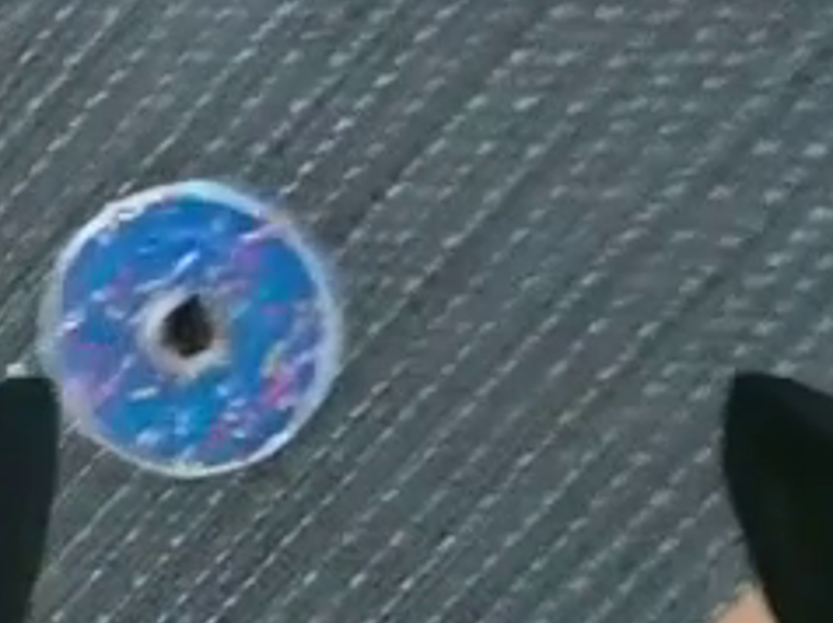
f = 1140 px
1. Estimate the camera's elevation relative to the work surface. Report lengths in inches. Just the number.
7.8
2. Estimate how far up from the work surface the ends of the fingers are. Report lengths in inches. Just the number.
3.6
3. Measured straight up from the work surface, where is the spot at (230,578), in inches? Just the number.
0.0
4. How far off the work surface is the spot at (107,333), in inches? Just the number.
0.6
